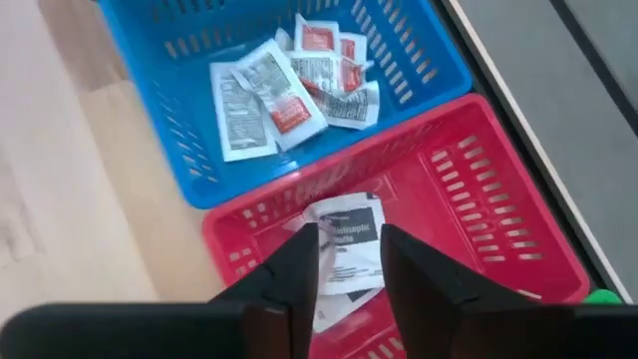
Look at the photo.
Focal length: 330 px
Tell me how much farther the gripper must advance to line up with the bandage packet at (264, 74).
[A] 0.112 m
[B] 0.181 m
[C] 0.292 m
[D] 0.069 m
[A]
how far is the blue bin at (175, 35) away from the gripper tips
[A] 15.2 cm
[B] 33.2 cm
[A]
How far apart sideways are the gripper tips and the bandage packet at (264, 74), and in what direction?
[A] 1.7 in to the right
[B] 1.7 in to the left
[B]
